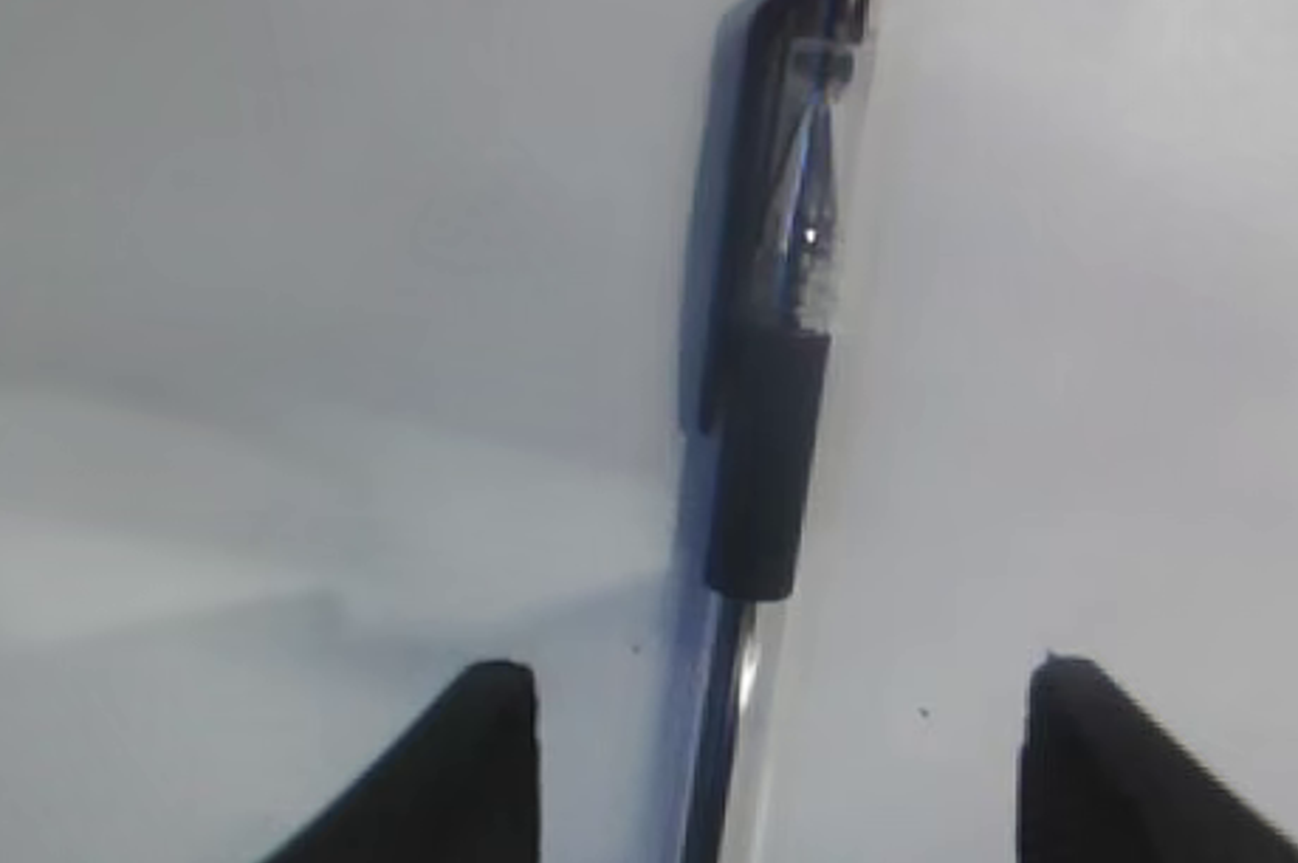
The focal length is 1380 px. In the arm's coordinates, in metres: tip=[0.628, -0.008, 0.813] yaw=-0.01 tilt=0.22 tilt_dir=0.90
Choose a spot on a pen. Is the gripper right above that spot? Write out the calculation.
Pen: at (808, 46)
Spot straight below the gripper: (734, 609)
Offset right in the image ≈ 0.006 m
Offset up in the image ≈ 0.062 m
Image right, in the arm's axes = (cos(yaw), sin(yaw)) = (cos(-0.01), sin(-0.01)) = (1.000, -0.010)
Image up, in the arm's axes = (-sin(yaw), cos(yaw)) = (0.010, 1.000)
Move = offset right × image right + offset up × image up = 0.006 × (1.000, -0.010) + 0.062 × (0.010, 1.000) = (0.007, 0.062) m
New position = tip + move = (0.628, -0.008) + (0.007, 0.062) = (0.635, 0.054) m
Length of the move = √(0.007² + 0.062²) = 0.062 m
Lined up (within 0.02 m)? 0.062 ≥ 0.02, so no
